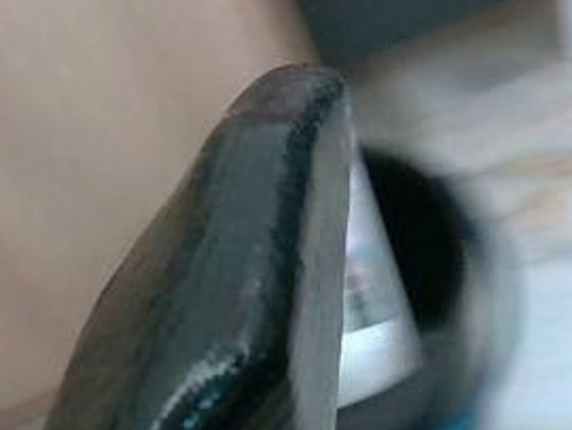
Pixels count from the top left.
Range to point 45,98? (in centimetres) roughly 74.1 cm
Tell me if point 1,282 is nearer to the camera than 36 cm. no
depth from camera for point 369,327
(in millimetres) roughly 789 mm
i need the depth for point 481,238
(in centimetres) roughly 71.1 cm
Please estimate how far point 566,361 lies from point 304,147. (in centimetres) roughly 87.1 cm
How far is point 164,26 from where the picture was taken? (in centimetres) roughly 71.9 cm
